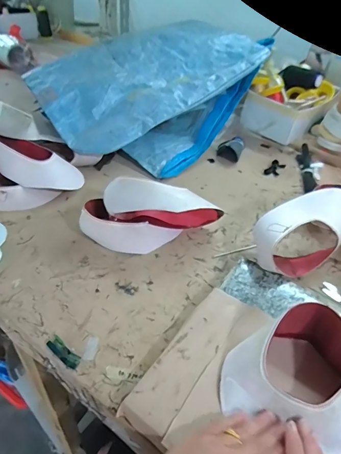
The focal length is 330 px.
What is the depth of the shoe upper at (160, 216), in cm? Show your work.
Opposite edges: (79, 226), (223, 212)
Actual size ≈ 25.3 cm
Size in pixels = √((223 − 79)² + (226 − 212)²) = 145 px
Distance = focal length × actual size / size in pixels = 330 × 25.3 / 145 = 57.6 cm
